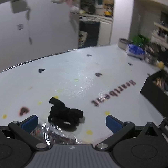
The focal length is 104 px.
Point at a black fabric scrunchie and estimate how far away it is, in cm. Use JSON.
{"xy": [65, 116], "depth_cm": 22.3}
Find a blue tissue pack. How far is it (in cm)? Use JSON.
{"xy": [135, 51], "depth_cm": 51.6}
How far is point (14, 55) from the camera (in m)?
0.893
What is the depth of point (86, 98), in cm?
29.4
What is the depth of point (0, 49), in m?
0.772
